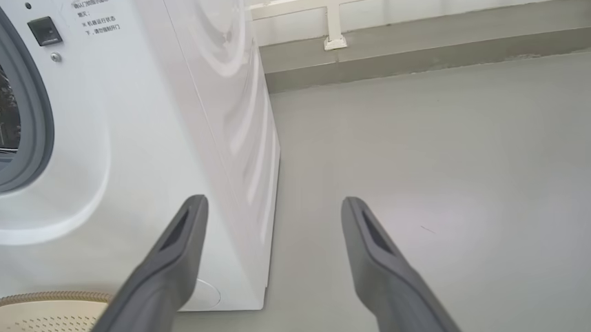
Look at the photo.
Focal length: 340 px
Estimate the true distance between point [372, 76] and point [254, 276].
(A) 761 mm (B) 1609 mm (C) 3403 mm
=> A
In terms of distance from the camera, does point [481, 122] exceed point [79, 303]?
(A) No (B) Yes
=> B
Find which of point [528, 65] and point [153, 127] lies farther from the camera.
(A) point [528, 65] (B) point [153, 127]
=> A
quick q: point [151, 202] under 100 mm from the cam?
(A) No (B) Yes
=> A
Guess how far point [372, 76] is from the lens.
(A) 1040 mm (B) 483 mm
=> A
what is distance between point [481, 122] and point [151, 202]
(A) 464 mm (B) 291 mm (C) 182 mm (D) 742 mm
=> D
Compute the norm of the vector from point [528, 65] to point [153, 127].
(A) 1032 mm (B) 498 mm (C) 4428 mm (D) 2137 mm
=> A
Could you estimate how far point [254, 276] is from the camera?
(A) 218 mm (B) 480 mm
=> B
